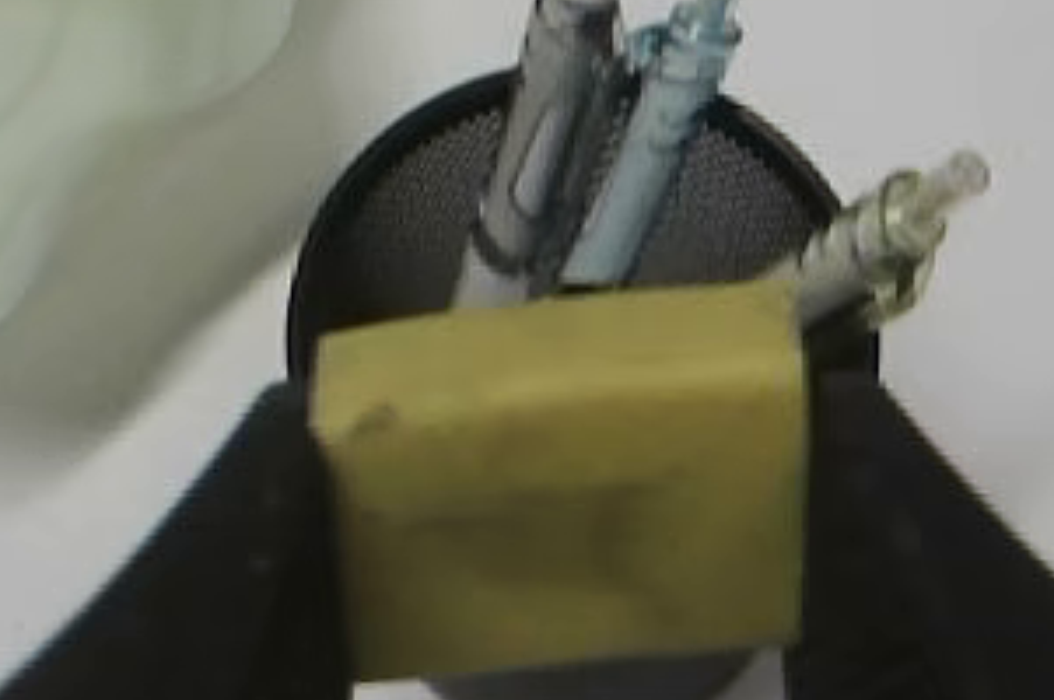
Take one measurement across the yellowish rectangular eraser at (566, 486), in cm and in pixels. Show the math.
Actual size ≈ 2.4 cm
Opposite edges: (549, 302), (583, 658)
Apparent size = √((583 - 549)² + (658 - 302)²) = 358 px
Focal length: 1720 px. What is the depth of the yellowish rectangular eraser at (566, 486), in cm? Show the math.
Depth = focal length · actual size / apparent size = 1720 · 2.4 / 358 = 11.5 cm
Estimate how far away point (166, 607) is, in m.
0.09
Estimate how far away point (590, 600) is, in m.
0.11
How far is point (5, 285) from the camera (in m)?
0.30
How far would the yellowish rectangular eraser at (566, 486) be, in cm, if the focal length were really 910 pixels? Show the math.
Depth = focal length · actual size / apparent size = 910 · 2.4 / 358 = 6.1 cm
